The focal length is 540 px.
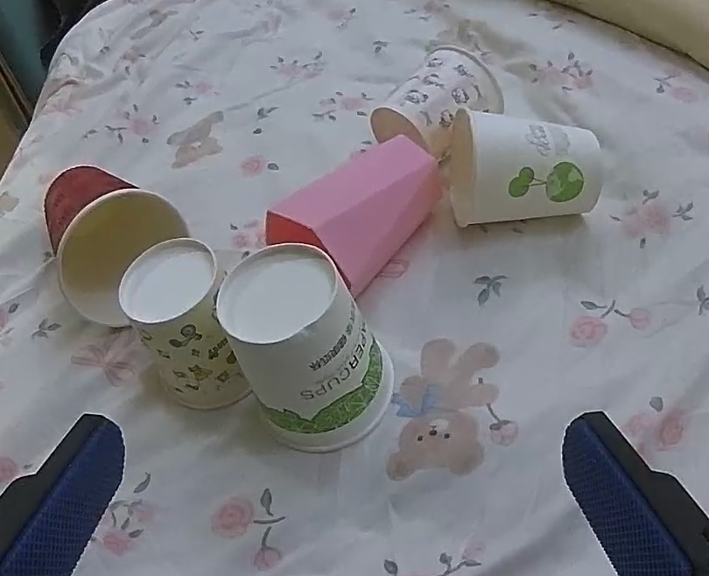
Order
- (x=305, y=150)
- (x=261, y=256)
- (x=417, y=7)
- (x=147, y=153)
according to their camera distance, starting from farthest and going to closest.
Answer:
(x=417, y=7) > (x=147, y=153) > (x=305, y=150) > (x=261, y=256)

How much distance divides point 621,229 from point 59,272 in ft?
1.079

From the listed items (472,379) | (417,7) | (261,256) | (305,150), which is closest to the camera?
(261,256)

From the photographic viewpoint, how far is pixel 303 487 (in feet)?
0.796

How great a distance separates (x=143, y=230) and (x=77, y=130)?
249mm

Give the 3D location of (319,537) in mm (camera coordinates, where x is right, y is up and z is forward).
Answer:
(-15, -112, 225)

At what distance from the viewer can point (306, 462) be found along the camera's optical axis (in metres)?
0.251

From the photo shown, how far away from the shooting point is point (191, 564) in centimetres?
22.2

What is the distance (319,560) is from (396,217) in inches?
7.04

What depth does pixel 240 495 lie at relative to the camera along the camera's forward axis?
245mm

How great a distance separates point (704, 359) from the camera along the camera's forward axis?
0.228m

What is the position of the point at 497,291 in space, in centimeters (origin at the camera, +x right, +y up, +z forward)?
(7.9, -0.2, 29.2)

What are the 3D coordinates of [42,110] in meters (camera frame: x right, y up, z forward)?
(-0.347, 0.194, 0.503)

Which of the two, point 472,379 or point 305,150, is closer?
point 472,379

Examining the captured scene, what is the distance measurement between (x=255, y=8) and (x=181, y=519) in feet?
1.804

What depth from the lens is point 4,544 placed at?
64 mm

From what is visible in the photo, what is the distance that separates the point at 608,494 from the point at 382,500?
0.512 feet

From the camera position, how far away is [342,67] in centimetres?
46.2

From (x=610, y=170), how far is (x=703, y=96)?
0.122 meters

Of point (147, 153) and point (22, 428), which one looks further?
point (147, 153)

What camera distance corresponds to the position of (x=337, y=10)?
531 mm

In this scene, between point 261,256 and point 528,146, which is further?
point 528,146

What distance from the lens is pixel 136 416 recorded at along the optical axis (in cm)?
27.9
